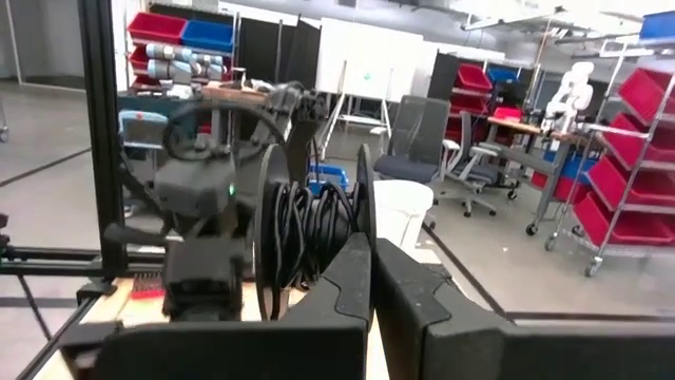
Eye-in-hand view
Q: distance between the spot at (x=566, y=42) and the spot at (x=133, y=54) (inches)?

227.5 in

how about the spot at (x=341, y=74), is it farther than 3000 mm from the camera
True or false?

true

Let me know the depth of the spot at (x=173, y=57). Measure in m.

2.222 m

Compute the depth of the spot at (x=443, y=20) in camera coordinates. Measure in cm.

516.6 cm

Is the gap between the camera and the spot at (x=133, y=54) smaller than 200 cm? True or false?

false

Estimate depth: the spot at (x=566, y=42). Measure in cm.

505.4 cm

